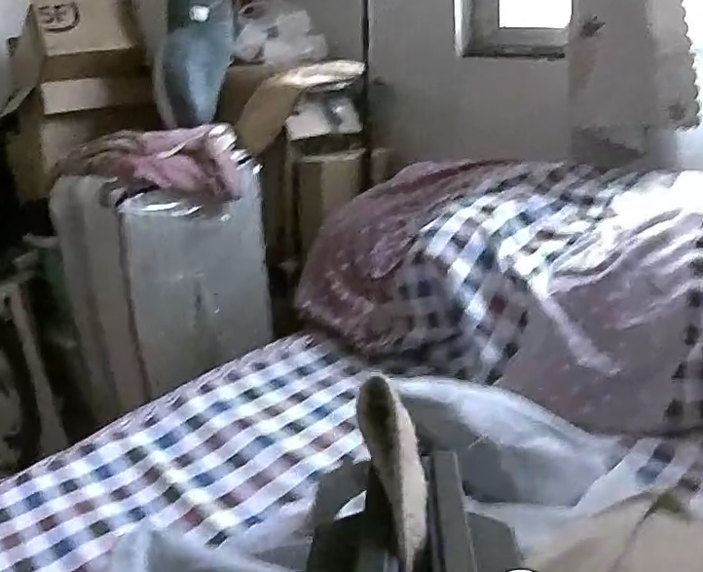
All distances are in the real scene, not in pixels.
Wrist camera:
Tell me the distance between the spot at pixel column 266, row 520 and the spot at pixel column 78, row 260. -> 87.8 centimetres
Is the spot at pixel column 138, row 232 less than 170 centimetres from the camera? -> Yep
Give me the depth of the spot at pixel column 27, row 481. -> 62.4 centimetres
Depth difference? the spot at pixel column 30, row 327 vs. the spot at pixel column 266, row 520. -> 81.9 centimetres
So how far away from us is the spot at pixel column 78, row 260 in this picture? -> 122.7 centimetres
Less than 100 centimetres between the lens and the spot at pixel column 331, row 438? -> Yep
Let me check the distance from the spot at pixel column 27, row 481 to the spot at pixel column 30, row 327. -> 90.1 centimetres
I'd like the distance from the camera to the spot at pixel column 148, row 389. -> 120.7 centimetres
